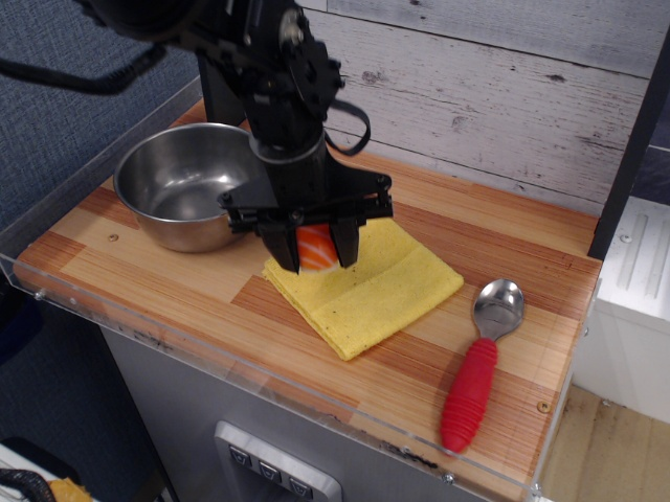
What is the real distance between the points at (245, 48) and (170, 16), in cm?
4.5
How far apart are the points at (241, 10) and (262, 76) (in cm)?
6.6
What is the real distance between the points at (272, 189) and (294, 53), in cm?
11.2
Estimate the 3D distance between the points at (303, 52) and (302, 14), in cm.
1.7
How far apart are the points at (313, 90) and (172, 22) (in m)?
0.11
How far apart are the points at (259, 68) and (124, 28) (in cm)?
7.1
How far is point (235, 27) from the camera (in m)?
0.25
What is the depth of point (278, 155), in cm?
32.9
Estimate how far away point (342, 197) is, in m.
0.37
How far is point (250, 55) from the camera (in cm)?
25.5
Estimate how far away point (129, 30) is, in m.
0.21
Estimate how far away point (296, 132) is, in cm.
31.9
